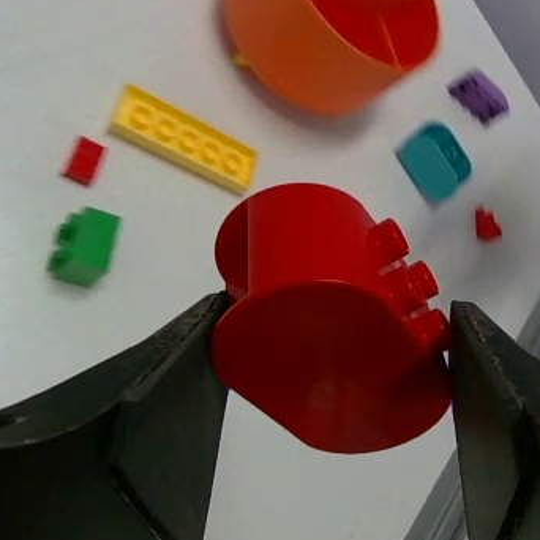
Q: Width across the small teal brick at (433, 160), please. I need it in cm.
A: Side to side, the width of the small teal brick at (433, 160) is about 4.9 centimetres.
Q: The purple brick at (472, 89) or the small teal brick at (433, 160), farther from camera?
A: In this photo, of the purple brick at (472, 89) and the small teal brick at (433, 160), the more distant one is the purple brick.
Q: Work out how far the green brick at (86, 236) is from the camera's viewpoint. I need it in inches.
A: In camera coordinates, the green brick at (86, 236) has a depth of 12.3 inches.
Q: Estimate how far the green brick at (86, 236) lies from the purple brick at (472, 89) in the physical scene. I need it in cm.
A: Measured in 3D, the distance from the purple brick at (472, 89) to the green brick at (86, 236) is 42.9 centimetres.
